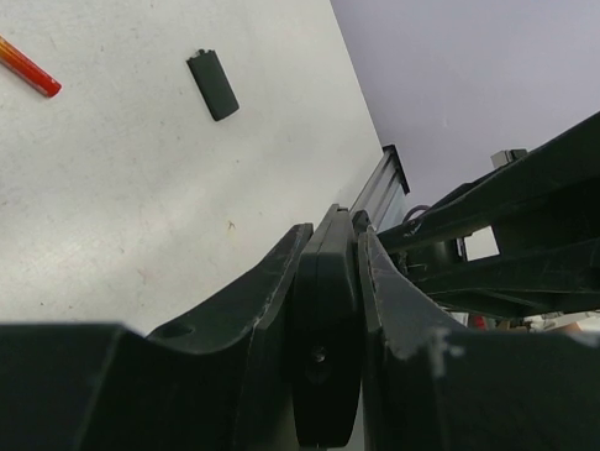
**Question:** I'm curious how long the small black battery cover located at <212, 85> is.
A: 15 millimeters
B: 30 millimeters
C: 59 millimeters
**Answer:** C

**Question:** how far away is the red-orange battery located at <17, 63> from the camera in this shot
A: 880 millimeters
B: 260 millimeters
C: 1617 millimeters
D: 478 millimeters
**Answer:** B

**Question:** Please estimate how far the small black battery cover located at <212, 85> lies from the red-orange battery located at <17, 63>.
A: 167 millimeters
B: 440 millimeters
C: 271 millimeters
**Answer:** A

